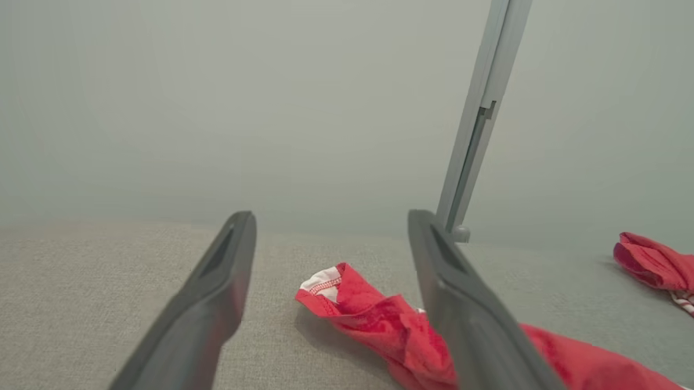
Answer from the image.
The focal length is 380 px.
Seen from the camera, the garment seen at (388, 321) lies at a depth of twenty-seven centimetres.
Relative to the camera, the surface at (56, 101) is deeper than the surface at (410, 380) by thirty-seven centimetres.
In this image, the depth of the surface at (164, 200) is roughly seventy-two centimetres.
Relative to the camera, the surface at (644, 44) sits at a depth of sixty-seven centimetres.
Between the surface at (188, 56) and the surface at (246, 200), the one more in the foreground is the surface at (188, 56).
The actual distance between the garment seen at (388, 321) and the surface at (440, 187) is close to fifty-three centimetres.
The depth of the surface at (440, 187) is seventy-six centimetres.
